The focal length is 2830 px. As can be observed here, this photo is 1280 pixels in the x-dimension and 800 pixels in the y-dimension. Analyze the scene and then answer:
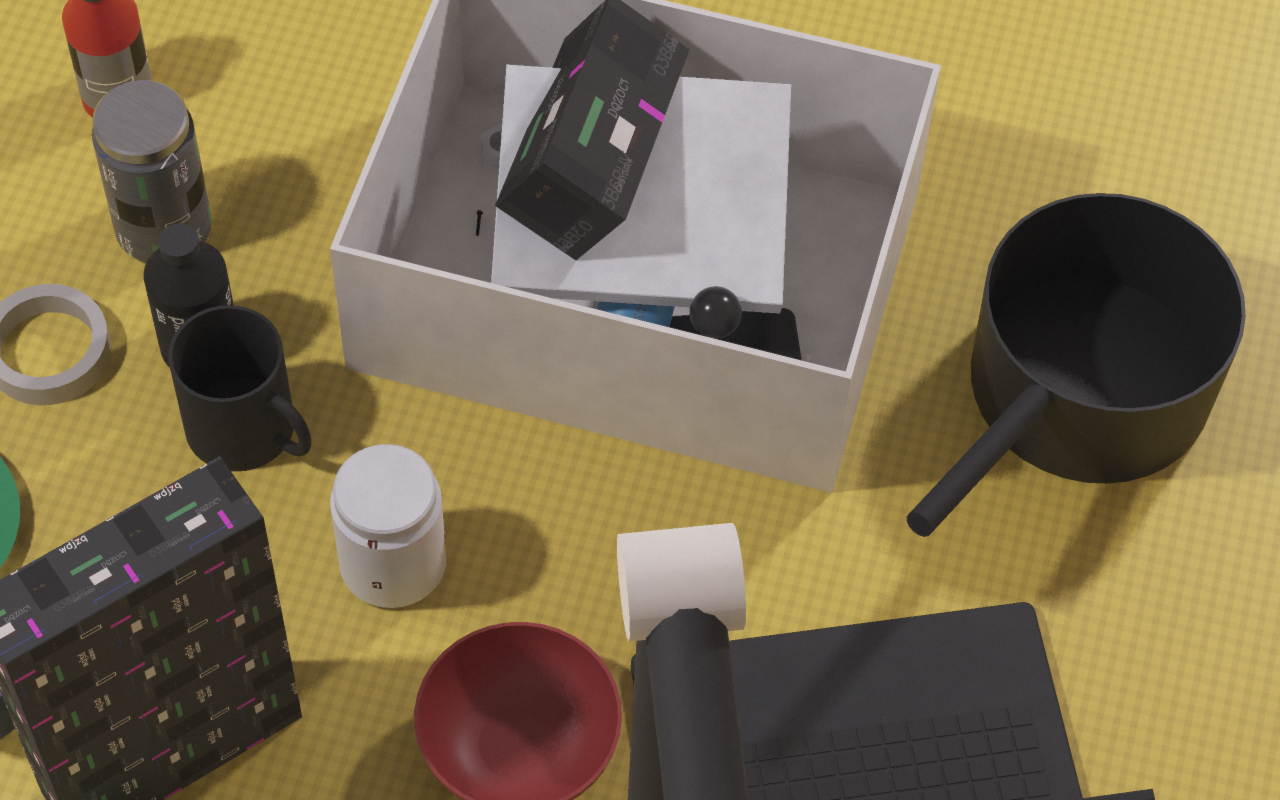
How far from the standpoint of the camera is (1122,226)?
224.7 centimetres

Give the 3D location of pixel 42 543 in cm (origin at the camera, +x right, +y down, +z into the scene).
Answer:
(-45.8, 11.0, 216.8)

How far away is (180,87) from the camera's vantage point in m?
2.40

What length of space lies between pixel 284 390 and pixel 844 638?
466mm

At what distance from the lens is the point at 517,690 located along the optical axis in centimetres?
210.6

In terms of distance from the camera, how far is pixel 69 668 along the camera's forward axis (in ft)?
6.00

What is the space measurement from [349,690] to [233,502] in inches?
12.37

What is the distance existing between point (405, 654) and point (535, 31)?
0.53 metres

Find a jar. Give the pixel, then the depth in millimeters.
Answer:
(149, 165), 2187 millimeters

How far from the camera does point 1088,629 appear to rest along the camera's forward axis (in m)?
2.15

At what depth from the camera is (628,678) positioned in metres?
2.12

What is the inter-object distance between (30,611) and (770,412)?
603mm

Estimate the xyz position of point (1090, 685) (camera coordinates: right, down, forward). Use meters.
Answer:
(0.338, 0.214, 2.125)

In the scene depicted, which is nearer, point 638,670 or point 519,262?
point 638,670

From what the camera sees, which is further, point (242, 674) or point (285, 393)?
point (285, 393)

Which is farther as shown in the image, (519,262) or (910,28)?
(910,28)

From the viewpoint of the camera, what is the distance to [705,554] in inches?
53.27

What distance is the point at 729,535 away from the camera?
1361mm
